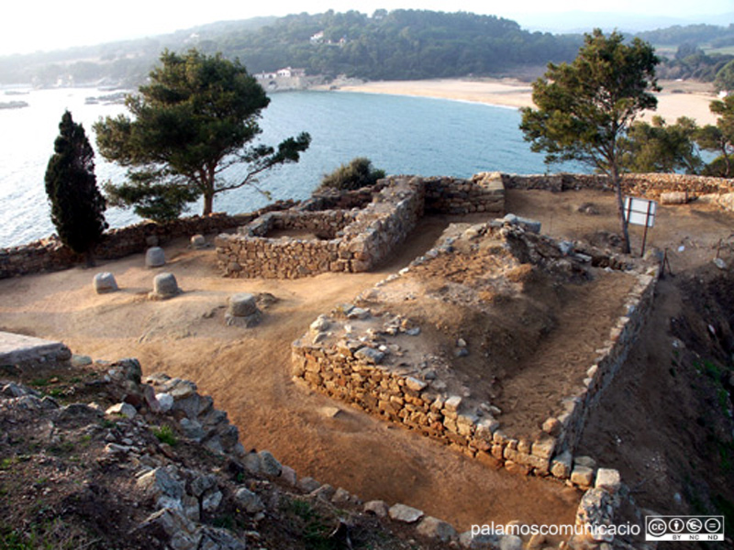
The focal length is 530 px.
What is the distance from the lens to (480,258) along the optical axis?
11672 mm

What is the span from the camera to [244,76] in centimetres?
2164

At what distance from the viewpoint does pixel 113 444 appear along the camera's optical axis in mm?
4648

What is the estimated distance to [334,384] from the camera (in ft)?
28.9

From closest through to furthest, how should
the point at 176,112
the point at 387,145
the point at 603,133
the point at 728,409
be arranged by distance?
the point at 728,409
the point at 603,133
the point at 176,112
the point at 387,145

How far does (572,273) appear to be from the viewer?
462 inches

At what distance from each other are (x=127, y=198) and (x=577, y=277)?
16.1m

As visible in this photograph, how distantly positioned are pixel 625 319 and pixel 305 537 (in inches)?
304

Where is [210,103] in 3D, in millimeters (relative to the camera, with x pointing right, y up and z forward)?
(-6185, 6801, 20906)

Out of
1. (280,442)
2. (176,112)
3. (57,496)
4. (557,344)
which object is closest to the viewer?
(57,496)

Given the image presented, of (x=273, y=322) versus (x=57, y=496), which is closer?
(x=57, y=496)

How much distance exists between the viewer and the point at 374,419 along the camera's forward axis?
827 cm

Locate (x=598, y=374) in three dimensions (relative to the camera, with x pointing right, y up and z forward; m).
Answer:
(3.74, -1.61, 8.55)

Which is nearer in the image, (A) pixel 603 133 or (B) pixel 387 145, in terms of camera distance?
(A) pixel 603 133

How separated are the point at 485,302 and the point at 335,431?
3.66 metres

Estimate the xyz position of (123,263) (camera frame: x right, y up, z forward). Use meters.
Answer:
(-8.54, 0.40, 18.53)

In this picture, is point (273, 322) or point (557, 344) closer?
point (557, 344)

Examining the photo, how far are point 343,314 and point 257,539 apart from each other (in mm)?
5675

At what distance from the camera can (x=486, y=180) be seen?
20641mm

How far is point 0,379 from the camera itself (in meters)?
5.93

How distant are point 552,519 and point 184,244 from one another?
667 inches

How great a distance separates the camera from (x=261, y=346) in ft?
34.7

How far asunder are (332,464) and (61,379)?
11.8 feet
